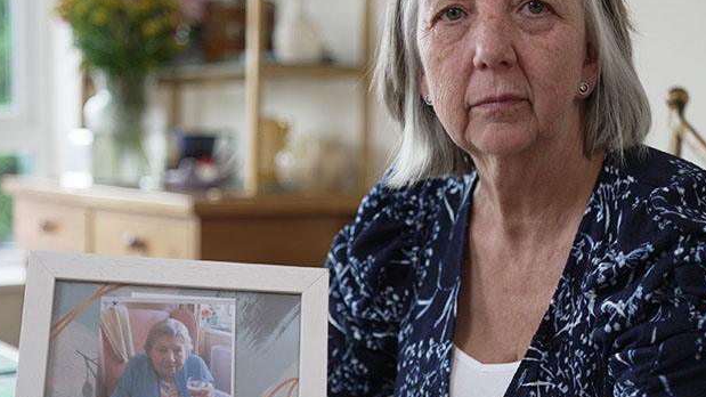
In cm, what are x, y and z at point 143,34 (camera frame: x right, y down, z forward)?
(-59, -46, 299)

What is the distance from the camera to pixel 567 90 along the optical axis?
46.6 inches

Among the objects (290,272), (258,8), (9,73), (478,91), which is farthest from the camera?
(9,73)

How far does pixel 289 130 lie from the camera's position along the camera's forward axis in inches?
111

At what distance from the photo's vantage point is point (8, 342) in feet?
11.4

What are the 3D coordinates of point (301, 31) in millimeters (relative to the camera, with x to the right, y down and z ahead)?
(-131, -427, 2724)

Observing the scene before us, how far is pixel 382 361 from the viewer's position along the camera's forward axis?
1.41m

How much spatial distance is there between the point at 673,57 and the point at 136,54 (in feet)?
5.13

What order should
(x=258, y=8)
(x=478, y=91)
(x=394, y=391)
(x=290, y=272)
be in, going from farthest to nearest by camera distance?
(x=258, y=8) > (x=394, y=391) > (x=478, y=91) > (x=290, y=272)

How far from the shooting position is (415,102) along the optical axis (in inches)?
54.3

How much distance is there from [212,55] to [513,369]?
202 cm

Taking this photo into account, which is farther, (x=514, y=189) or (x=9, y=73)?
(x=9, y=73)

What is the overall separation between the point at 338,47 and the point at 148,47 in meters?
0.54

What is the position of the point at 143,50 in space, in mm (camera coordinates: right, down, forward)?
(-590, -416, 2999)

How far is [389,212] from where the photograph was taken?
1.41m

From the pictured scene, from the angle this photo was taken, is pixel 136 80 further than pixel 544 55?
Yes

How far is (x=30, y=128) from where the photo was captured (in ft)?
12.9

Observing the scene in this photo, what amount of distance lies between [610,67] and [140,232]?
169 centimetres

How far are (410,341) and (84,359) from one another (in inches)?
19.2

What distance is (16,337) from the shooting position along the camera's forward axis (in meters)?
3.51

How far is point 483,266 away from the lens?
1.31 metres

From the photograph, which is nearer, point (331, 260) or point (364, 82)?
point (331, 260)

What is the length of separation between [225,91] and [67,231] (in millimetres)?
675
